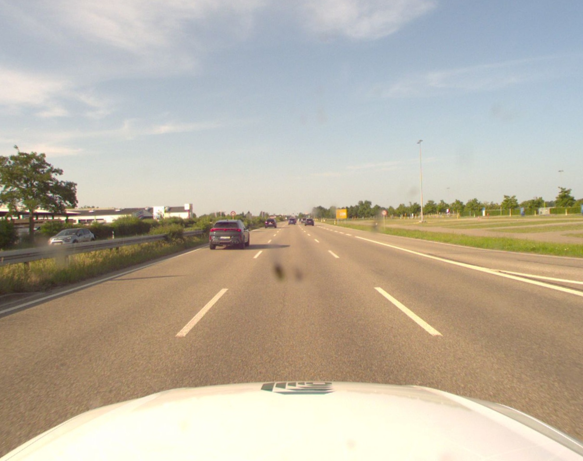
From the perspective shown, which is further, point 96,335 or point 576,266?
point 576,266

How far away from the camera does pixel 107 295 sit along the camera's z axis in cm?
904

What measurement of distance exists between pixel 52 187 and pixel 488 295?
50136mm

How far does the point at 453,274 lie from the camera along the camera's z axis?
38.1 feet

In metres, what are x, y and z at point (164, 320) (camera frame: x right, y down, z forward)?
(-1.97, 1.36, 6.72)

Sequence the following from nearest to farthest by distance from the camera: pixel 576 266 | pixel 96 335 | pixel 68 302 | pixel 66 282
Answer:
pixel 96 335 → pixel 68 302 → pixel 66 282 → pixel 576 266

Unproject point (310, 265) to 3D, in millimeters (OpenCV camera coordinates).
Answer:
(631, 1148, 14583)

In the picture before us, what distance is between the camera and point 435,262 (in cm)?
1523

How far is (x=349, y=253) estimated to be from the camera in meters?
19.3

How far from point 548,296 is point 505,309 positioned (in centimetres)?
177

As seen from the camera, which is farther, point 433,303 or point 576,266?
point 576,266

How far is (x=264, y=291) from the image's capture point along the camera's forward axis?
368 inches

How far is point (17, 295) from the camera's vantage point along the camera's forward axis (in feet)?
28.6

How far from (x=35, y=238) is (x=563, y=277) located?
179ft

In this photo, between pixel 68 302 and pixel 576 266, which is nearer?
pixel 68 302

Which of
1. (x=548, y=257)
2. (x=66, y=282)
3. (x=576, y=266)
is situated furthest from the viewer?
(x=548, y=257)

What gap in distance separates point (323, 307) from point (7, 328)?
4.82 m

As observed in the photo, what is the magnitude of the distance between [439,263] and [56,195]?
152 ft

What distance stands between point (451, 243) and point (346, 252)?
9514 mm

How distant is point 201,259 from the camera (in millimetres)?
17330

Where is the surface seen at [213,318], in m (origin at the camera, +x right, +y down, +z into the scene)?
(-1.23, 1.34, 6.76)

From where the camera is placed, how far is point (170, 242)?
2207 centimetres

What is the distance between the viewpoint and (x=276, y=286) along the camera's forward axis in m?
10.1
